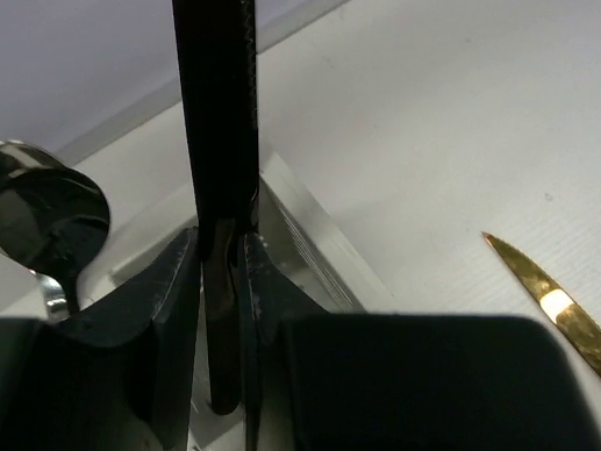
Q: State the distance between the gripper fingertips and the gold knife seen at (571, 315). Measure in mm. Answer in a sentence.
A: The gold knife seen at (571, 315) sits 222 mm from the gripper's fingertips.
